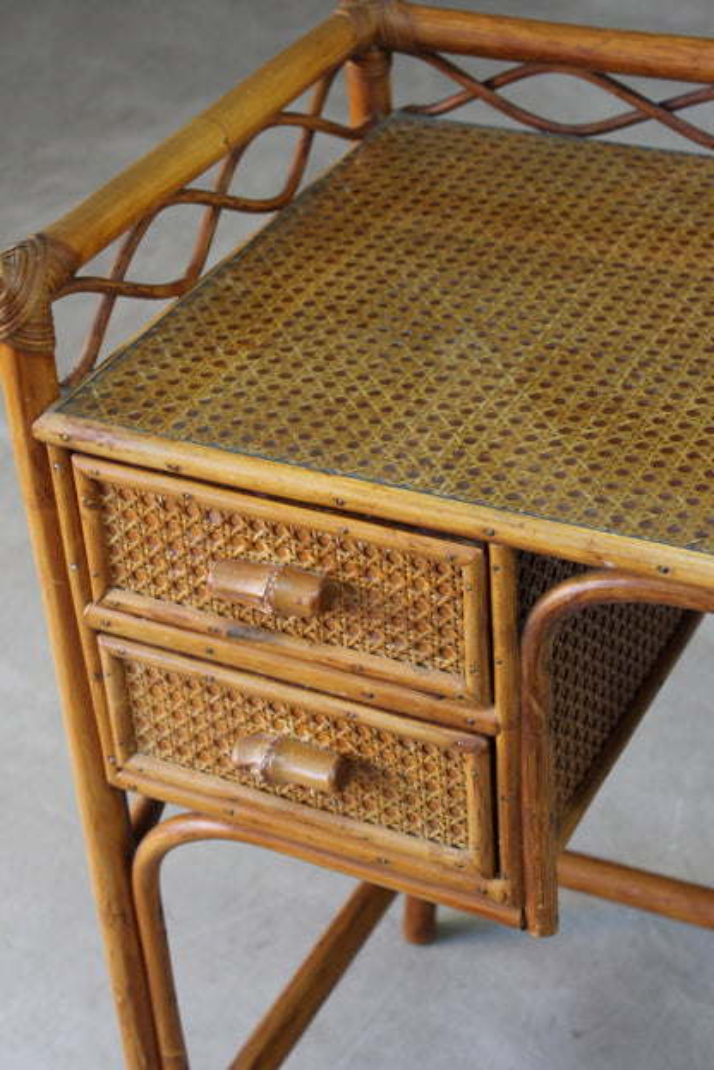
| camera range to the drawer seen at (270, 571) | 5 feet |
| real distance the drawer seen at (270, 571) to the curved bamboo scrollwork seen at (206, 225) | 1 foot |
